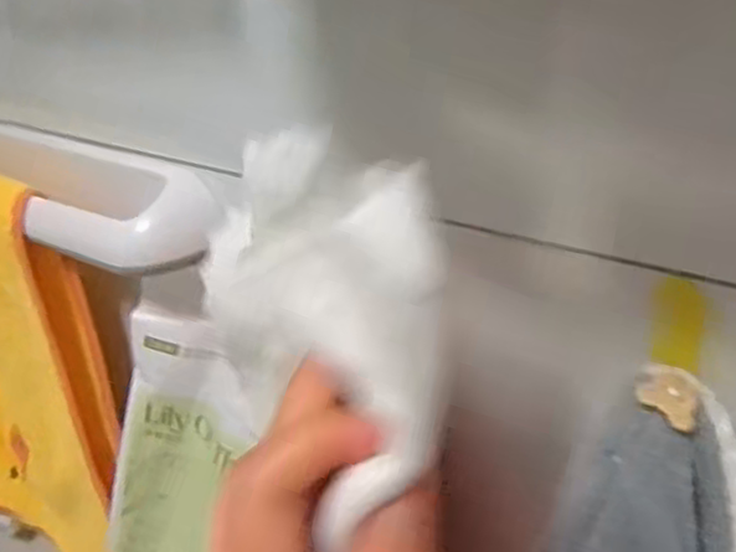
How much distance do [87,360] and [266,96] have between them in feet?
0.939

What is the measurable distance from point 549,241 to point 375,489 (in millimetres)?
157

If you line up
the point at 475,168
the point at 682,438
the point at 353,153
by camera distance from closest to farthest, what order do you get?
the point at 682,438 < the point at 475,168 < the point at 353,153

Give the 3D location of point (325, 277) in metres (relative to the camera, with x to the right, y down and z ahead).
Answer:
(-0.011, 0.000, 0.195)

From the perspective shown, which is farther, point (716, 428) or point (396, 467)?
point (716, 428)

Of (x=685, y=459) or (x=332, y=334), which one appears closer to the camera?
(x=332, y=334)

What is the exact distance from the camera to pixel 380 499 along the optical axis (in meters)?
0.206

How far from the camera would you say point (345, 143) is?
378 mm

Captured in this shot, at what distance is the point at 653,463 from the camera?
0.294m

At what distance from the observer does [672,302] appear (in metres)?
0.311

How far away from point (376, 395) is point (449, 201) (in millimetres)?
149

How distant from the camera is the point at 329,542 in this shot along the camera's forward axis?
0.695 ft

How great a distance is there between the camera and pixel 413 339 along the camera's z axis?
8.23 inches

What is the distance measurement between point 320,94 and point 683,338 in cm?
18.9

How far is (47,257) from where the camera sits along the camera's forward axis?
0.519m

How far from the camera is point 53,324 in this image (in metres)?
0.544

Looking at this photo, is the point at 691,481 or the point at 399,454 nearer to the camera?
the point at 399,454

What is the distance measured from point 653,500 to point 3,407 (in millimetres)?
579

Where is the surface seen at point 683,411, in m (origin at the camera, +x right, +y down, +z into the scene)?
(0.109, 0.046, 0.290)

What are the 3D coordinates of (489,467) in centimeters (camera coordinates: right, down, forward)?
(5.4, 8.6, 37.4)

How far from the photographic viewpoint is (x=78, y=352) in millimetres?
564

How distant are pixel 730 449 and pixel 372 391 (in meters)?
0.166

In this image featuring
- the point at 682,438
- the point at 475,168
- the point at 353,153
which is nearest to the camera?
the point at 682,438
